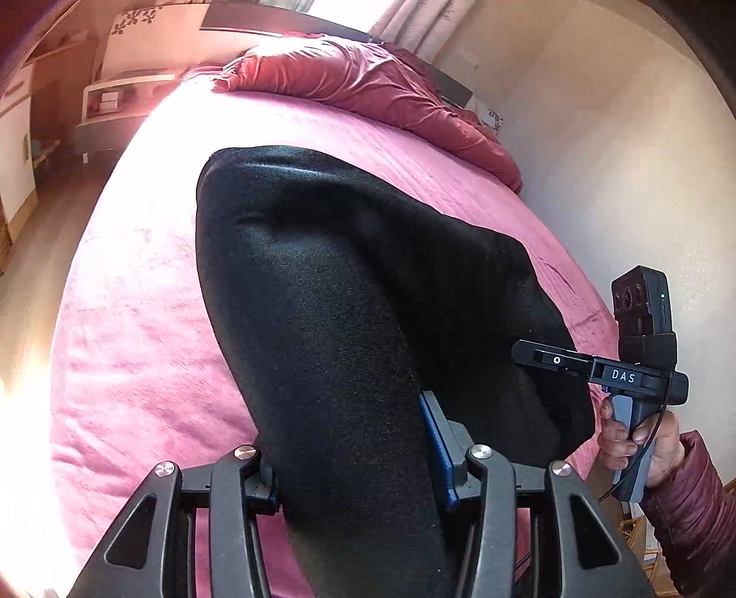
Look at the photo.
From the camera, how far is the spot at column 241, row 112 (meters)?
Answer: Depth: 0.494 meters.
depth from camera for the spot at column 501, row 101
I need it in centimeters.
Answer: Its depth is about 180.0 centimeters.
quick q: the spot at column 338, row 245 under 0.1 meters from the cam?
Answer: Nope
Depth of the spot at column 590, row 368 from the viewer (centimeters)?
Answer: Looks like 13.9 centimeters.
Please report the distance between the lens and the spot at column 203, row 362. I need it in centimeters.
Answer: Roughly 18.9 centimeters.
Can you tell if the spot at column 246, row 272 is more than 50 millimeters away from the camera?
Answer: Yep
